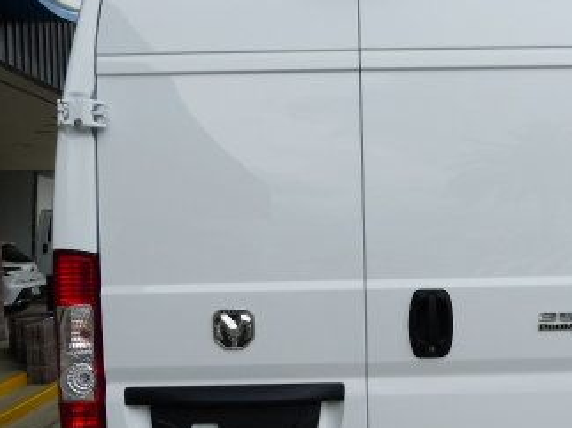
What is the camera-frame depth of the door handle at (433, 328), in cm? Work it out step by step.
Opposite edges: (431, 289), (430, 359)
Real size parallel to the image plane ~ 22.4 cm
Apparent size = sqrt((431 - 430)**2 + (359 - 289)**2) = 70 px
Focal length ~ 820 px
Depth = focal length * real size / apparent size = 820 * 22.4 / 70 = 262.4 cm
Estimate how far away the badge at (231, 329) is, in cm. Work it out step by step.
Opposite edges: (211, 329), (255, 329)
Real size parallel to the image plane ~ 13.9 cm
Apparent size = 255 - 211 = 44 px
Depth = focal length * real size / apparent size = 820 * 13.9 / 44 = 259.0 cm
